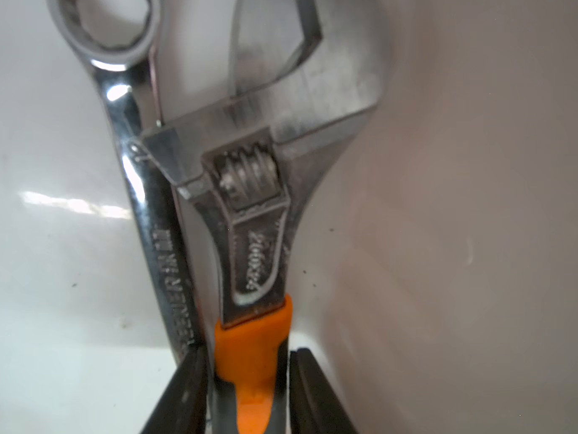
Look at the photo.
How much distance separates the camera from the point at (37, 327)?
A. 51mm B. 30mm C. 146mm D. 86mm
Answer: D. 86mm
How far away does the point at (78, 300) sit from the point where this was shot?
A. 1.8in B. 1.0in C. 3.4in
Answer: C. 3.4in
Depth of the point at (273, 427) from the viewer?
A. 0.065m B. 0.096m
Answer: B. 0.096m
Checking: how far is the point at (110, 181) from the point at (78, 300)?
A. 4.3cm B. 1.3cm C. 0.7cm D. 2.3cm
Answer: A. 4.3cm
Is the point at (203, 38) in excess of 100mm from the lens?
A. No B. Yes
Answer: A. No
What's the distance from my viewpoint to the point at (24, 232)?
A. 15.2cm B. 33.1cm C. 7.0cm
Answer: C. 7.0cm
